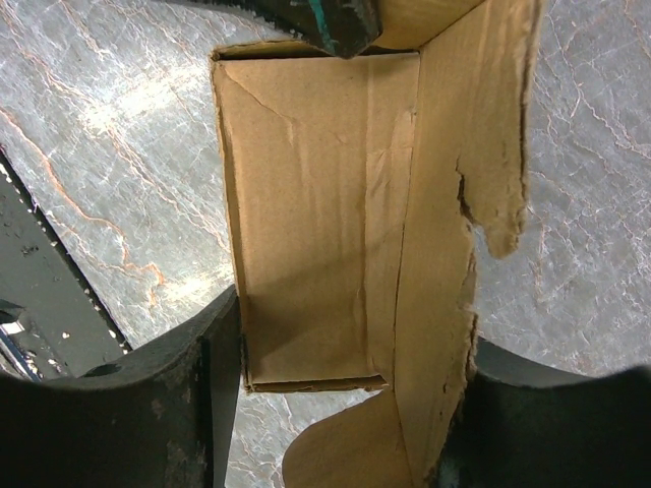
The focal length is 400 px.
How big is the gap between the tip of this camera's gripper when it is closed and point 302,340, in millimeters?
20

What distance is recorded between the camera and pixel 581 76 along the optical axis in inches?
8.11

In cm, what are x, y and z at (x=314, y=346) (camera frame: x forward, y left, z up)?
(13.7, 0.3, -3.5)

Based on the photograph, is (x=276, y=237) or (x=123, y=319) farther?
(x=123, y=319)

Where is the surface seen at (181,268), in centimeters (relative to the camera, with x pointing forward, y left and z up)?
(23.0, 8.3, -1.4)

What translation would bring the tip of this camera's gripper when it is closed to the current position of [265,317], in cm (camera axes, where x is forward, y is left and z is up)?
(-1.7, 1.7, -0.6)

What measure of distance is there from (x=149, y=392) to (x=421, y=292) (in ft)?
0.227

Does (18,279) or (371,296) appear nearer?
(371,296)

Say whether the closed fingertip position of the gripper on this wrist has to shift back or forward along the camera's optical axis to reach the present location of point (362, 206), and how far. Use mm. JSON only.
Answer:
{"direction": "back", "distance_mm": 27}

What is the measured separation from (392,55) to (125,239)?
18.3 centimetres

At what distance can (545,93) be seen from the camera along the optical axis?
20.8 centimetres

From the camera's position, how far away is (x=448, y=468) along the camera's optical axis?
8.2cm

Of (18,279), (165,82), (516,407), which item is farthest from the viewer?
(18,279)

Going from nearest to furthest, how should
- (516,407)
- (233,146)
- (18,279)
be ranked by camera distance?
(516,407), (233,146), (18,279)

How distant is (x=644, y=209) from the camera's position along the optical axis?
0.225 metres

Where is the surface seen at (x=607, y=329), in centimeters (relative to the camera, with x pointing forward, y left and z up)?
(24.5, -17.7, -5.3)

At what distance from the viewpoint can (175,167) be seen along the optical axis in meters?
0.215

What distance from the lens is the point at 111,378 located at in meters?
0.068

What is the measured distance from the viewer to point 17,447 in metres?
0.041

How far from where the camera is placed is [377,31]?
8.4cm

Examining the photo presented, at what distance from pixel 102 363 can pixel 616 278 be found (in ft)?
1.045

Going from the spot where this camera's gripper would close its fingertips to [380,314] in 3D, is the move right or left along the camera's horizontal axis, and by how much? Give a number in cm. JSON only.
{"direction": "right", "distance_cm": 2.1}

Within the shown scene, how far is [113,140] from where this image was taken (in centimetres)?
21.1

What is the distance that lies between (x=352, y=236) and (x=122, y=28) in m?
0.168

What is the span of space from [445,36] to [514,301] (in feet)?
0.626

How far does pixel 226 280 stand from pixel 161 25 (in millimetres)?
137

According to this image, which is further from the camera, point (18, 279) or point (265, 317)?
point (18, 279)
